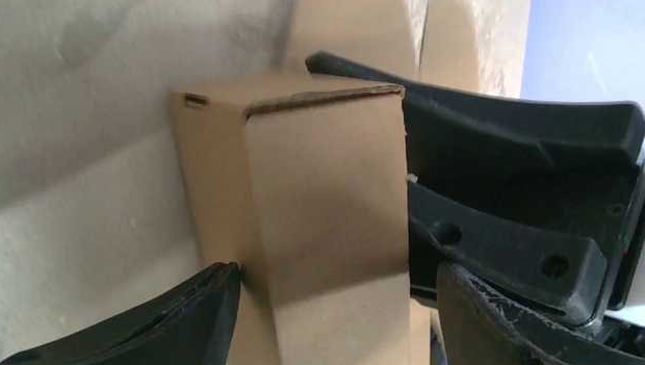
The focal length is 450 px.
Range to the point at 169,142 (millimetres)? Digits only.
201
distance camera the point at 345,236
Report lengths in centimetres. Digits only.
13.8
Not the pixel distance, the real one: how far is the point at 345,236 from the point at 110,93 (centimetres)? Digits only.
10.8
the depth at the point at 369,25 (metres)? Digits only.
0.298
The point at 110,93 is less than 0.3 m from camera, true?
Yep
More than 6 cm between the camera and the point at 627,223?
Yep
